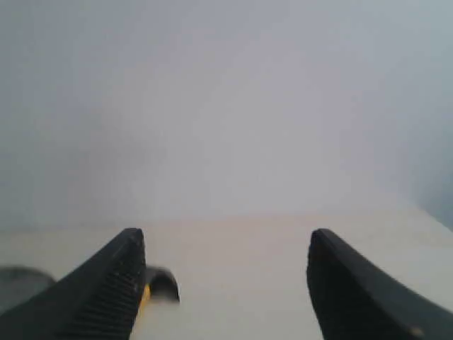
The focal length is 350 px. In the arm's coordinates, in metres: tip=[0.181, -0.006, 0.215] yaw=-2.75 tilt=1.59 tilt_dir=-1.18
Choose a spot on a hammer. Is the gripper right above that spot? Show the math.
Hammer: at (163, 282)
Where the gripper would land: below the image
Offset right in the image ≈ -0.098 m
Offset up in the image ≈ 0.312 m
Image right, in the arm's axes = (cos(yaw), sin(yaw)) = (cos(-2.75), sin(-2.75)) = (-0.924, -0.382)
Image up, in the arm's axes = (-sin(yaw), cos(yaw)) = (0.382, -0.924)
Move = offset right · image right + offset up · image up = -0.098 · (-0.924, -0.382) + 0.312 · (0.382, -0.924) = (0.210, -0.251) m
Target = tip + move = (0.181, -0.006) + (0.210, -0.251) = (0.391, -0.257) m
Length of the move = √(0.210² + (-0.251)²) = 0.327 m
Lined up (within 0.02 m)? 0.327 ≥ 0.02, so no
